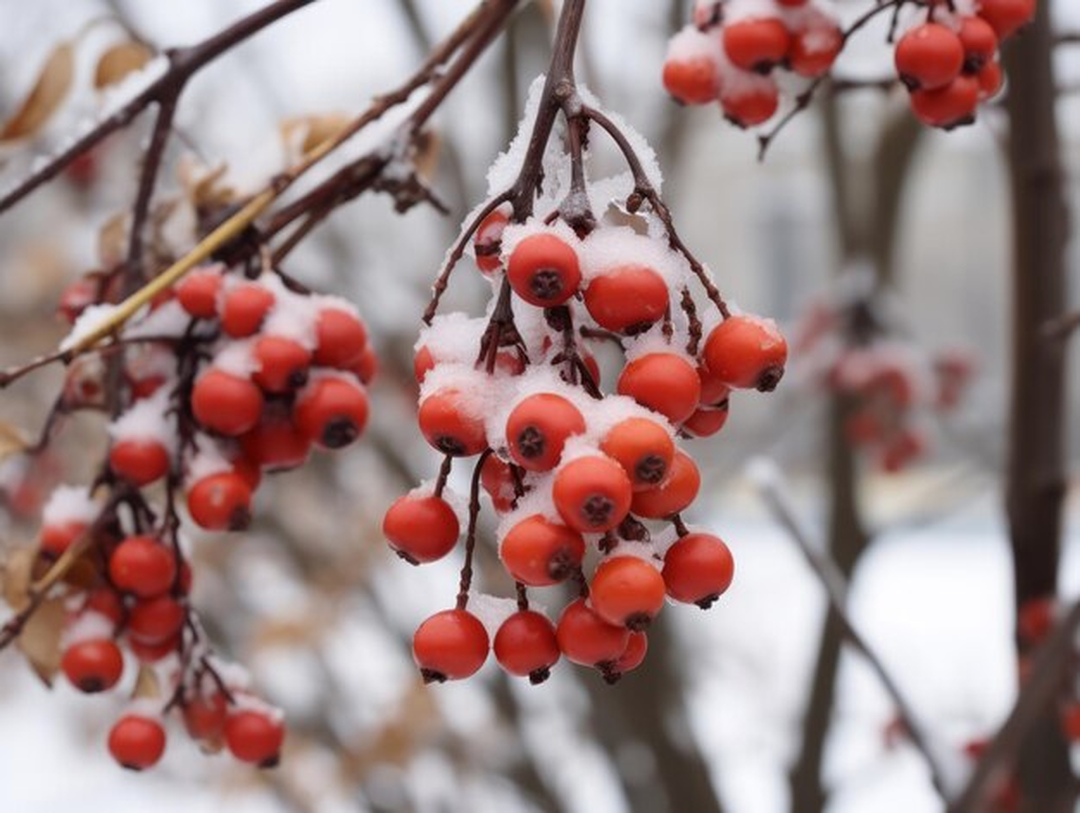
Input: Please compare the berry cluster located at column 575, row 428 and point column 176, row 399 and say which is nearer to the camera.
Output: berry cluster located at column 575, row 428
Input: From the dried leaf located at column 43, row 639, how far is the berry cluster located at column 575, row 428 in centimeters? A rough figure will do.
Output: 11
Input: Checking: how far is the red berry located at column 627, row 297 from my camera right now in centimeters? A rough figure will do.
Output: 21
Input: Please report the distance between the lens and the berry stem located at column 471, row 534. Use centimeters. A rough figure will do.
Output: 22
Input: How much greater is the camera distance to the dried leaf located at column 43, row 639 than to the red berry with dark spot located at column 449, row 646 in centimeters? A rough figure will do.
Output: 5
Input: If I'm looking through this camera, how far away is point column 461, row 655 in centimeters? A rough figure will do.
Output: 23
